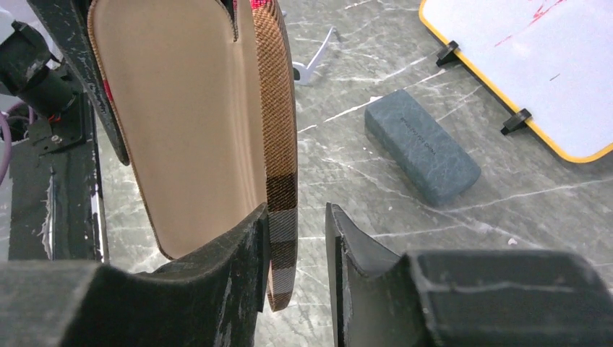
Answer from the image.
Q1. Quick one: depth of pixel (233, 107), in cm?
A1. 15.9 centimeters

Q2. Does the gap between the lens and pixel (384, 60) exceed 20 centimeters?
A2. yes

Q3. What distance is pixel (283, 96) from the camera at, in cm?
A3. 10.5 centimeters

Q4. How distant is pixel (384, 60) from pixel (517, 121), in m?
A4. 0.220 meters

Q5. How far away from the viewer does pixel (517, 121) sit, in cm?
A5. 40.4 centimeters

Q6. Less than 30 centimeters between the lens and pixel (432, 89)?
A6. no

